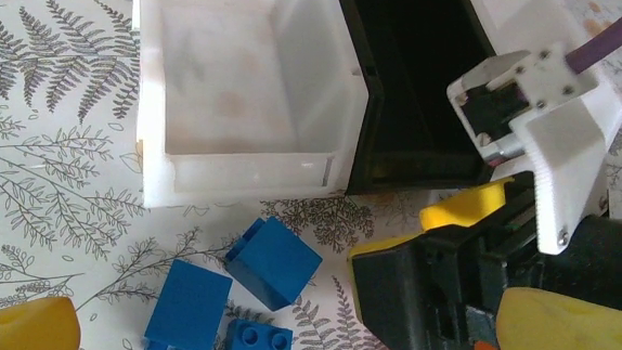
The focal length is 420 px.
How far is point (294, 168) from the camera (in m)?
0.247
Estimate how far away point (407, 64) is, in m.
0.373
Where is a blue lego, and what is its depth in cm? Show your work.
Location: (186, 315)
Opposite edges: (156, 304), (218, 325)
Apparent size = √((218 − 156)² + (325 − 304)²) = 65 px
Physical size ≈ 3.1 cm
Depth = focal length × physical size / apparent size = 420 × 3.1 / 65 = 20.0 cm
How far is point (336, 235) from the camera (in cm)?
28.2
